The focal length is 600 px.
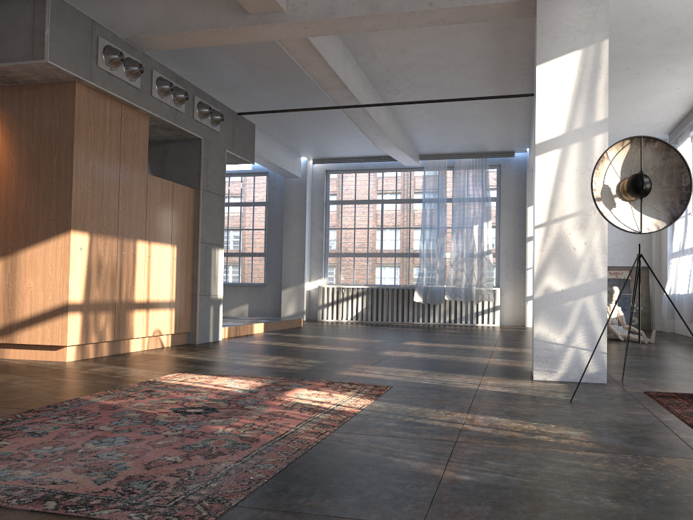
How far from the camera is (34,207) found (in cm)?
585

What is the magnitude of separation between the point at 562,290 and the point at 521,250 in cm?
897

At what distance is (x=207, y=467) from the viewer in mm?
2409

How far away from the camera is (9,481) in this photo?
2.19 metres

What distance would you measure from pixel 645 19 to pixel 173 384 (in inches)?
258

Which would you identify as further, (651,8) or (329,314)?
(329,314)

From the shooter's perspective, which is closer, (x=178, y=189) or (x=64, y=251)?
(x=64, y=251)

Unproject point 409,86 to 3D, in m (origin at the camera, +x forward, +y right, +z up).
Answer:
(9.43, 0.59, 2.94)

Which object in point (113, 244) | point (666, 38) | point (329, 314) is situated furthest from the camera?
point (329, 314)

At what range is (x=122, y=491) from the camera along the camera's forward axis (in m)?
2.11

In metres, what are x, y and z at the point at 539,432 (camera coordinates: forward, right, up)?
(3.13, 0.87, -0.84)

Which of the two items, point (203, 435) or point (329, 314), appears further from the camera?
point (329, 314)

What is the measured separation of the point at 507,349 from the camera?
781cm

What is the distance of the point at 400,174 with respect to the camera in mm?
14508

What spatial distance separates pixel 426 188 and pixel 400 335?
512 centimetres

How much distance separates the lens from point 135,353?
21.6 feet

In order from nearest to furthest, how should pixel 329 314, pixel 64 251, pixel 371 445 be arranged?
pixel 371 445, pixel 64 251, pixel 329 314

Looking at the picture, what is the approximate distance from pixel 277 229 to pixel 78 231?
9.43 meters

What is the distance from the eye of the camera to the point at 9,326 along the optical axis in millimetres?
5864

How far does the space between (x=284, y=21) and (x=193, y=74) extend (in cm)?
372

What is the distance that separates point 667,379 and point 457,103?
640 cm

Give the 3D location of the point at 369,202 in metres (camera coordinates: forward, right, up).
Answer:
(14.66, -0.05, 1.74)

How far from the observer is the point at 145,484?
2.19 m
